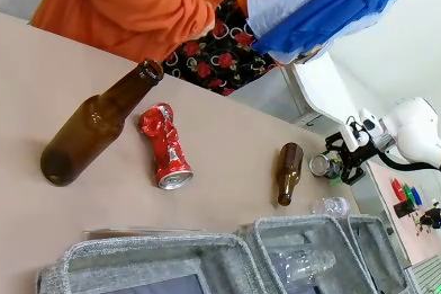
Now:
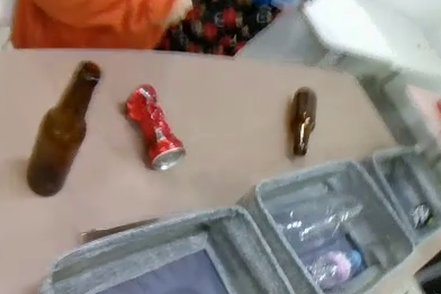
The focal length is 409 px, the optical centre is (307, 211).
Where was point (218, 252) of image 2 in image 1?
[208, 280]
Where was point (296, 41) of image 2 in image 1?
[269, 99]
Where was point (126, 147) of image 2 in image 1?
[135, 159]
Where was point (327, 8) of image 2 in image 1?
[313, 73]
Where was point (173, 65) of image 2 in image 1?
[184, 93]
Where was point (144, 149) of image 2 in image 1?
[151, 166]
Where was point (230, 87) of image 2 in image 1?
[229, 127]
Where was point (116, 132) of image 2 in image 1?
[128, 142]
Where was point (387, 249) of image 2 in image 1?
out of view
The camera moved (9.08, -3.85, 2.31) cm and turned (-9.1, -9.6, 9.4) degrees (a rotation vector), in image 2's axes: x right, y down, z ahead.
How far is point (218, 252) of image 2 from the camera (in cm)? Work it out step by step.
Same point in image 1: (208, 280)
Lens distortion: small
Without the rotation = (208, 280) rotated by (9.1, 9.6, -9.4) degrees = (286, 223)
Parallax in x = 286 − 218 = 68 px
Pixels from centre = 286 − 307 = -21 px
Depth = (focal length × move right − pixels from centre × move ahead) / parallax = (409 × 9.08 − (-21) × 2.31) / 68 = (3713.72 − (-48.51)) / 68 = 3762.23 / 68 = 55.3 cm
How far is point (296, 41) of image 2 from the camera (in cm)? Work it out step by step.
Same point in image 1: (269, 99)
Lens distortion: too large to triangulate
Estimated depth ≈ 235.3 cm
